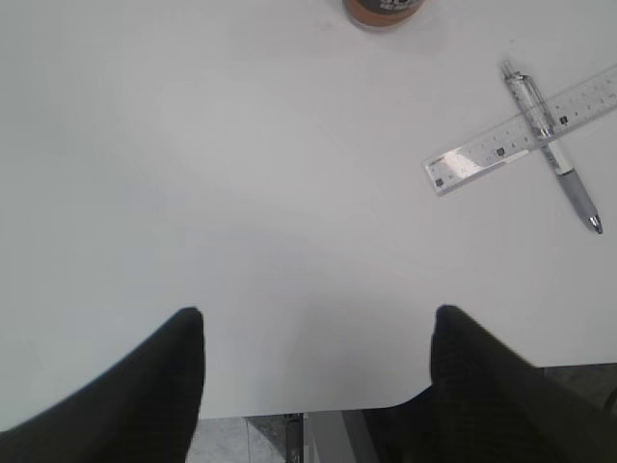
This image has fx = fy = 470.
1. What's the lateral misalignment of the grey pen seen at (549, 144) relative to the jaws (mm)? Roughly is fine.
right: 174 mm
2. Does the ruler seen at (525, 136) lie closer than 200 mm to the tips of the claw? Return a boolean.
false
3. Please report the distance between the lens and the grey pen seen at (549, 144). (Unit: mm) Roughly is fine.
about 355 mm
